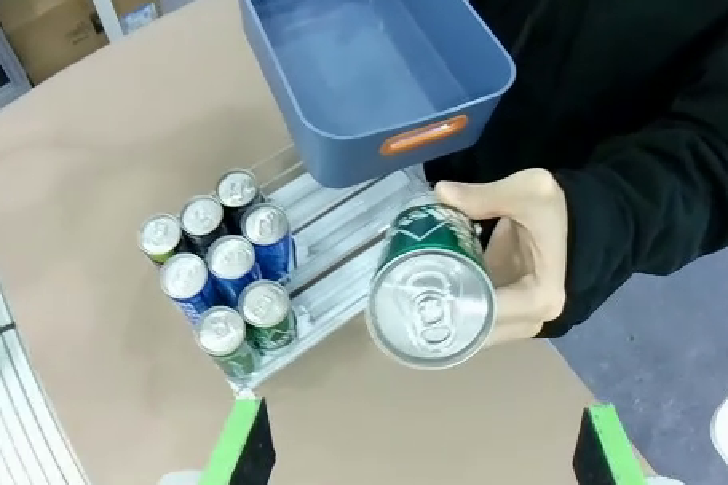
Operator: Give me the direct distance from the raised green can at (x=431, y=287) to the cans at (x=219, y=267). Use inches. Round it.
Robot: Approx. 17 inches.
Operator: depth from camera for the raised green can at (x=431, y=287)
Use inches. Round it.
Robot: Approx. 9 inches.
Operator: Can I get the width of the cans at (x=219, y=267), in inches? Round it.
Robot: Approx. 2 inches.
Operator: distance from camera to the cans at (x=219, y=267), in inches? Round it.
Robot: Approx. 23 inches.
